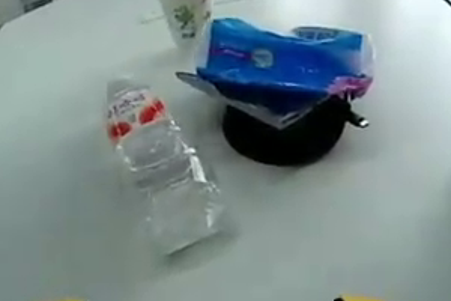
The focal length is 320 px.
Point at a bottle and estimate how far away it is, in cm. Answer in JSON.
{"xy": [163, 166], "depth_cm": 19.6}
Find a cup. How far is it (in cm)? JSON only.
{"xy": [187, 2], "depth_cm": 34.3}
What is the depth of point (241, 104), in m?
0.234
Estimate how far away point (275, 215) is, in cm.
20.9
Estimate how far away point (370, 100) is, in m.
0.280
